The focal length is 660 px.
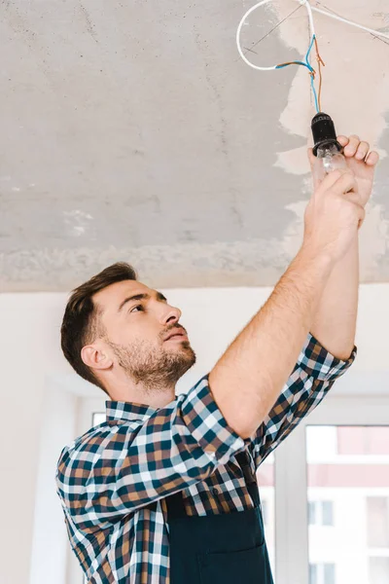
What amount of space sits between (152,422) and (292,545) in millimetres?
1823

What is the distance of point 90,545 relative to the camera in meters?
1.18

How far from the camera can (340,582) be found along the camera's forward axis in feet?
8.28

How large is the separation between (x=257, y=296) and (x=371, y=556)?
43.1 inches

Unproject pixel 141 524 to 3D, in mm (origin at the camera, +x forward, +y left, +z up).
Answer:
(1127, 90, -394)

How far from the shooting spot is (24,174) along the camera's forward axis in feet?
6.04

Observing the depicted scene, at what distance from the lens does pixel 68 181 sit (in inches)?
73.8

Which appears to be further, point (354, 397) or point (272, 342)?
point (354, 397)

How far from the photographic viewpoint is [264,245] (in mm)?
2256

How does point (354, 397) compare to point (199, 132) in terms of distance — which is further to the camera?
point (354, 397)

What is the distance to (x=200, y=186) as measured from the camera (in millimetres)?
1885

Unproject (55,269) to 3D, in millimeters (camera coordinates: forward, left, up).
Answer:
(2455, 513, 85)

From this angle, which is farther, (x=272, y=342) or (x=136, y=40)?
(x=136, y=40)

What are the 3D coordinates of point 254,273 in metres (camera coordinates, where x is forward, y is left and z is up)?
(2.45, -0.22, 0.07)

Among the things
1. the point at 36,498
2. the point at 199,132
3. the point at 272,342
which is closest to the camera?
the point at 272,342

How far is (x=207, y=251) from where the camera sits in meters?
2.31

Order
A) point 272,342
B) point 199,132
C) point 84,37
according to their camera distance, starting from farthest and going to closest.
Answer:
1. point 199,132
2. point 84,37
3. point 272,342

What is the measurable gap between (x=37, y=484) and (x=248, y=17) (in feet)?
5.99

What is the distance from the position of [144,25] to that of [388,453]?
2.02m

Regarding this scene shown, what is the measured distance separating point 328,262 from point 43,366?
1831 mm

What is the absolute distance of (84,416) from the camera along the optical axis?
9.39ft

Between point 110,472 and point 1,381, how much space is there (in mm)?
1662

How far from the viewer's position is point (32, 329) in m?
2.62
